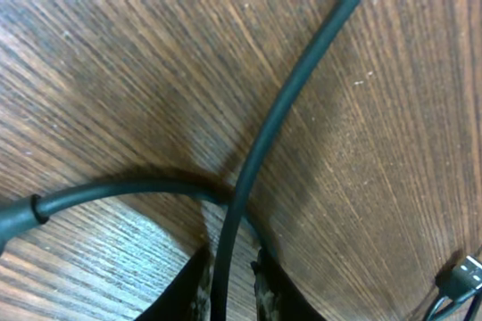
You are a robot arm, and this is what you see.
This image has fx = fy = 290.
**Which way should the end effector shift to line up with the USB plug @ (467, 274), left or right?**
Right.

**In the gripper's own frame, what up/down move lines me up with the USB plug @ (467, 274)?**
4.8 cm down.

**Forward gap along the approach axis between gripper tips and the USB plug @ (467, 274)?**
3.9 cm.

